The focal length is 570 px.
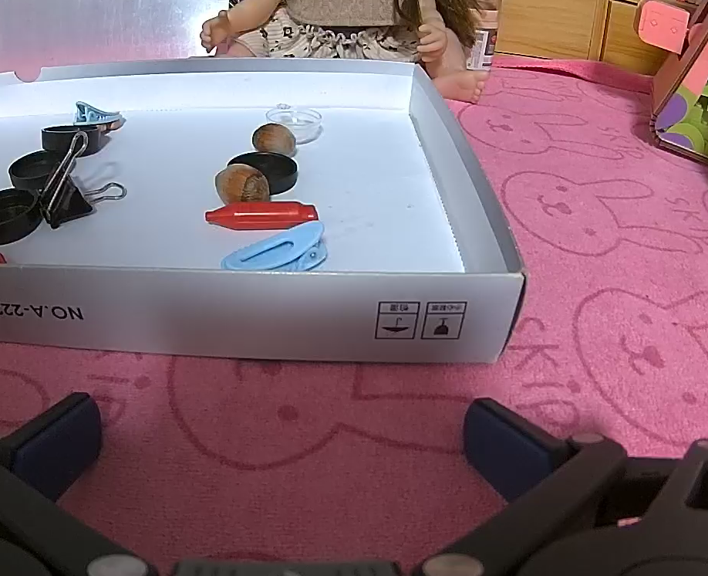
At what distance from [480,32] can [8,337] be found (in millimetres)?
402

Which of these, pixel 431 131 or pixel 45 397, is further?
pixel 431 131

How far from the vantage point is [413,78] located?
34.0cm

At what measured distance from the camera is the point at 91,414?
0.403 ft

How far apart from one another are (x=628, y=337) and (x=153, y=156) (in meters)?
0.239

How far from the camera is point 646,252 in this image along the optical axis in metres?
0.247

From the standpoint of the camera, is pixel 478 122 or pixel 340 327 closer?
pixel 340 327

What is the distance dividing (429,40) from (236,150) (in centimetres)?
15.8

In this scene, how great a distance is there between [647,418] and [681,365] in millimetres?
35

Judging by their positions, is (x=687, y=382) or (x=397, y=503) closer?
(x=397, y=503)

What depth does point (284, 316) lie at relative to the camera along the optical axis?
0.541ft

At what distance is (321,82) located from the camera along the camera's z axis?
33.9 centimetres

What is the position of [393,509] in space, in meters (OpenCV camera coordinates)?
(0.011, 0.057, 0.141)

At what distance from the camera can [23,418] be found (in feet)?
0.484

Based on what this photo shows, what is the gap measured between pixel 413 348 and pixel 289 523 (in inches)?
2.58

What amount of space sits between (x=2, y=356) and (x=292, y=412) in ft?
0.324

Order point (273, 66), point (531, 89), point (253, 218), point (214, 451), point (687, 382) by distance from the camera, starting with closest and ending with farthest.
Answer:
point (214, 451) < point (687, 382) < point (253, 218) < point (273, 66) < point (531, 89)

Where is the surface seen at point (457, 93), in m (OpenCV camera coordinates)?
(0.073, -0.132, 0.376)

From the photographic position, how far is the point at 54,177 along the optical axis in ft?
0.762

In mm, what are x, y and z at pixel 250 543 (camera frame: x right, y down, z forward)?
(-24, 63, 129)

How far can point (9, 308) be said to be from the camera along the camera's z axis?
15.9cm

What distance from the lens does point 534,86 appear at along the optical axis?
435 mm

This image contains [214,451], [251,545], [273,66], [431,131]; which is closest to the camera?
[251,545]
